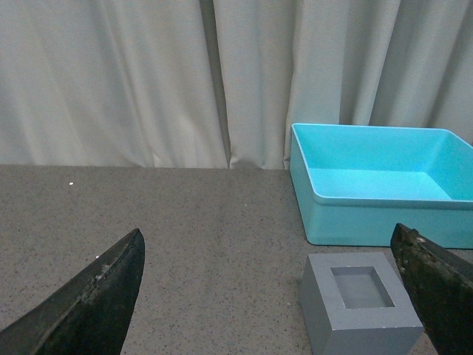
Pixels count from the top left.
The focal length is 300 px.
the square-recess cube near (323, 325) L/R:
right
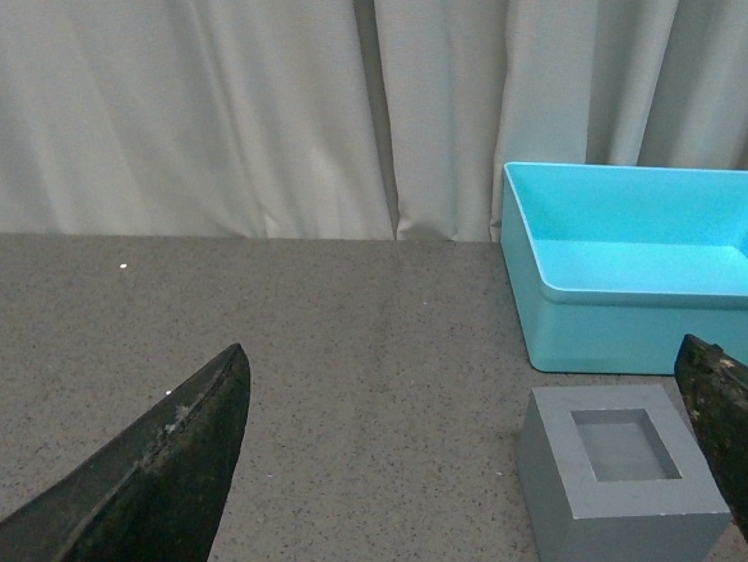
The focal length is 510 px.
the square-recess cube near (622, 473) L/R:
right
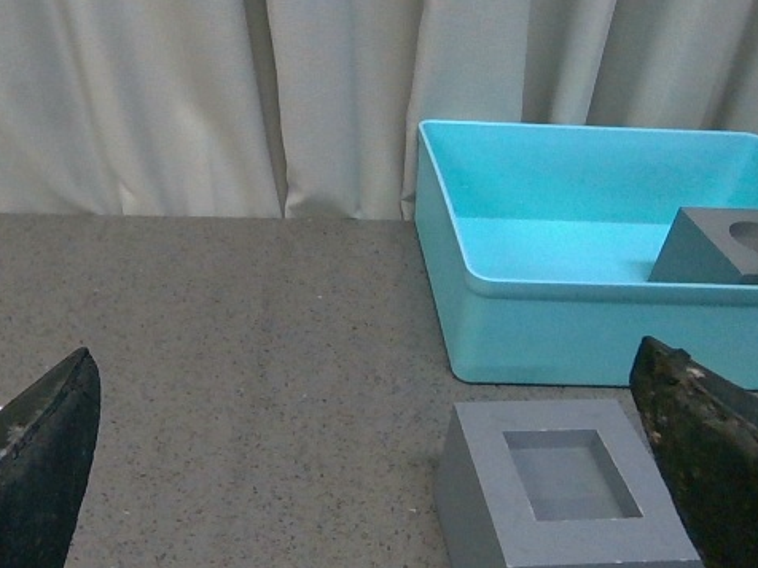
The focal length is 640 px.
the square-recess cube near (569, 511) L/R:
right
